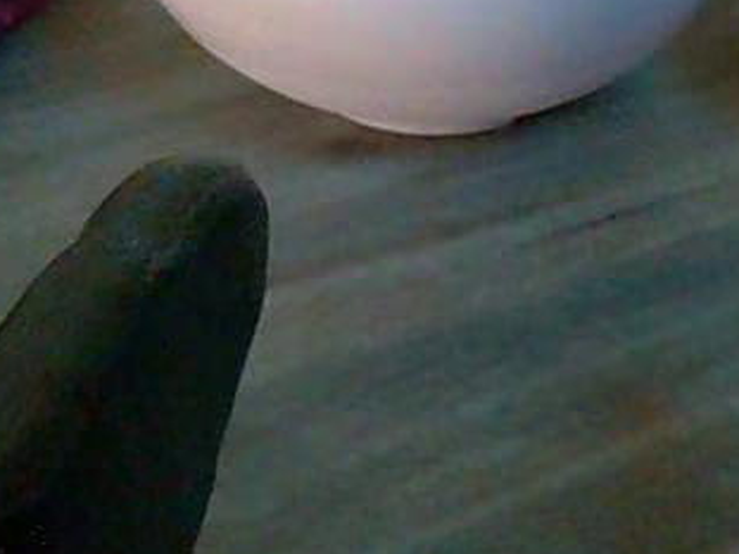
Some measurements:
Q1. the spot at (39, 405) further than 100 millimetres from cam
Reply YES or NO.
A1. NO

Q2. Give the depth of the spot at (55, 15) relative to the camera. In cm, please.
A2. 25.1 centimetres

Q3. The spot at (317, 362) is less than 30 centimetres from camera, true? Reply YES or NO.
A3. YES

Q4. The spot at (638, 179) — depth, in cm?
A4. 17.7 centimetres

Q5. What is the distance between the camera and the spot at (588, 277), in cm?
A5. 15.9 centimetres

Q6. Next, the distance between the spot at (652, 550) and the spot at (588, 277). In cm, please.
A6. 5.0 centimetres

